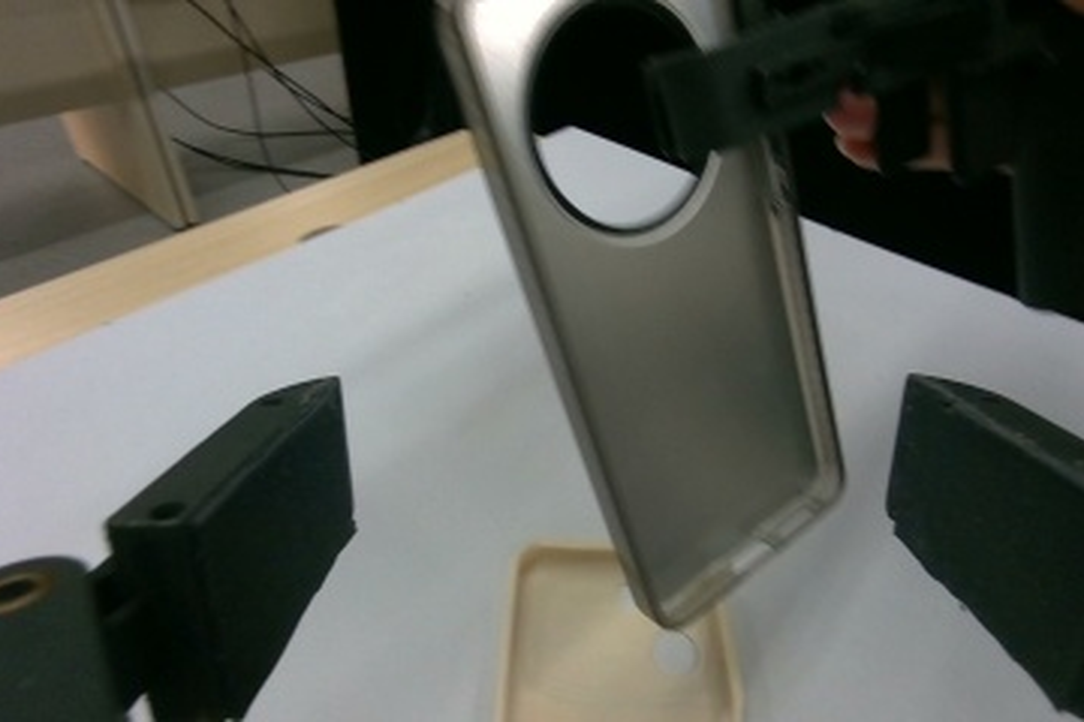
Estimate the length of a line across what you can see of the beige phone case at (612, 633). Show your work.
Real size ≈ 8.2 cm
Opposite edges: (507, 633), (727, 633)
Size in pixels = 727 - 507 = 220 px
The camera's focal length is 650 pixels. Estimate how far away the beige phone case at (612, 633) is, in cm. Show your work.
Depth = focal length * real size / size in pixels = 650 * 8.2 / 220 = 24.2 cm
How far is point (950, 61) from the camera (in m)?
0.14
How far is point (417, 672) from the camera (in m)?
0.23
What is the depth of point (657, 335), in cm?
16.5
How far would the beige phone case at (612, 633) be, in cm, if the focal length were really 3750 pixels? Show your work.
Depth = focal length * real size / size in pixels = 3750 * 8.2 / 220 = 139.8 cm
